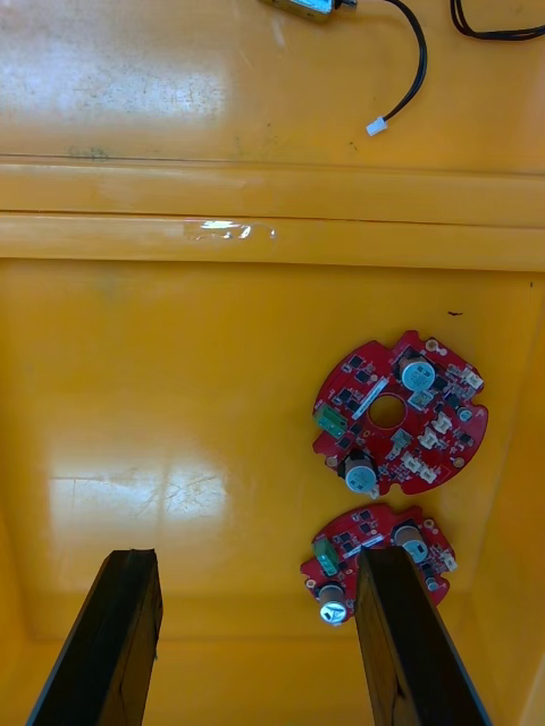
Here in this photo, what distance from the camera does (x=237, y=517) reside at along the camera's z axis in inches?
10.76

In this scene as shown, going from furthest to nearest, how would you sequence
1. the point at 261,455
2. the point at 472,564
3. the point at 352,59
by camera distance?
the point at 472,564 > the point at 261,455 > the point at 352,59

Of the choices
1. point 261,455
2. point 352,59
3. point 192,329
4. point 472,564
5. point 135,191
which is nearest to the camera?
point 135,191

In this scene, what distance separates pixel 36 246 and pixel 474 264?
6.00 inches

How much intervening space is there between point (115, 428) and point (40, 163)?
0.15 metres

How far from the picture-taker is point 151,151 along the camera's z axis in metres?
0.20

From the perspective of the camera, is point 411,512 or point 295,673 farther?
point 295,673

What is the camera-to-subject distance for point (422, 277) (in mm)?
224

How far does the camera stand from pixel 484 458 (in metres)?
0.26

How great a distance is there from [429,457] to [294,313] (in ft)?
0.36

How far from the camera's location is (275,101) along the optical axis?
196mm

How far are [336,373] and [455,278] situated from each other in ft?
0.25

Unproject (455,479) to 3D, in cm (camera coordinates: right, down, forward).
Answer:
(11.6, 7.6, 26.6)

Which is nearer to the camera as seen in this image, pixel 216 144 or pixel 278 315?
pixel 216 144

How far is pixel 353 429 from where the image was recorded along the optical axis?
0.805ft

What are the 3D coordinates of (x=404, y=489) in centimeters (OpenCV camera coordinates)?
(8.2, 7.9, 25.4)

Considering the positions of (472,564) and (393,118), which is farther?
(472,564)

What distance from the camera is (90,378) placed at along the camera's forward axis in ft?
0.78

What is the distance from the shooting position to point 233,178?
147 mm

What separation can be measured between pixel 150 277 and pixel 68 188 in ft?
0.25

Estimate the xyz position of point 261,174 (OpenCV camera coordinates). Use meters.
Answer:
(0.000, -0.059, 0.147)

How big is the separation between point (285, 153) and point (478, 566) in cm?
27.9

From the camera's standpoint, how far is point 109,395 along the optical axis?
243 mm
